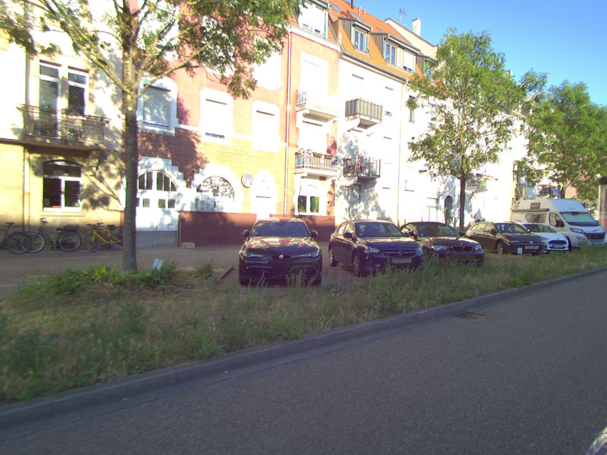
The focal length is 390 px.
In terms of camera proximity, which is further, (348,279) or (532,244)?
(532,244)

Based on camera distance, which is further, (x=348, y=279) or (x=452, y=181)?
(x=452, y=181)

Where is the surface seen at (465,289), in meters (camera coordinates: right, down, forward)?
(3.19, 1.17, 7.69)

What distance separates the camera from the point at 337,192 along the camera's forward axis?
77.1ft

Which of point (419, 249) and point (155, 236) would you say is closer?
point (419, 249)

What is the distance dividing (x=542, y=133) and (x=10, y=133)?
86.8 feet

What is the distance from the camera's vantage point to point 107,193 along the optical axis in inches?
602

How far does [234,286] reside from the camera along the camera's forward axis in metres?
7.39

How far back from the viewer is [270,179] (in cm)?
2030

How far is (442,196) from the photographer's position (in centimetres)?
3086

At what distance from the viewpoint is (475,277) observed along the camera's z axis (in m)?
9.08

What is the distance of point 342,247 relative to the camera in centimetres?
1128

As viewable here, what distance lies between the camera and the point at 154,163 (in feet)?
54.2

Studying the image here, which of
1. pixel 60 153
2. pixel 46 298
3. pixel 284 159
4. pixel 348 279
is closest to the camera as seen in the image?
pixel 46 298

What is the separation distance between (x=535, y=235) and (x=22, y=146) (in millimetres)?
19681

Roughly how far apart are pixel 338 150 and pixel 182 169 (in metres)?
9.79

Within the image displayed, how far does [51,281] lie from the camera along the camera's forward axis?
6.75 meters

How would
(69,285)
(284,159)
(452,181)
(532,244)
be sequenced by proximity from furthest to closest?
(452,181)
(284,159)
(532,244)
(69,285)

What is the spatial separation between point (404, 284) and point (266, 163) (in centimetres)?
1362

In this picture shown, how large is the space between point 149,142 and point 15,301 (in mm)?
11650

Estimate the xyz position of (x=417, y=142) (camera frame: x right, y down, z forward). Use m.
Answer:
(5.00, -3.61, 17.13)

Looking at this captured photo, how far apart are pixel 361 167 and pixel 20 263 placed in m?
18.0

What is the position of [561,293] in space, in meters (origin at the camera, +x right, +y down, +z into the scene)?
(5.71, 1.41, 8.64)
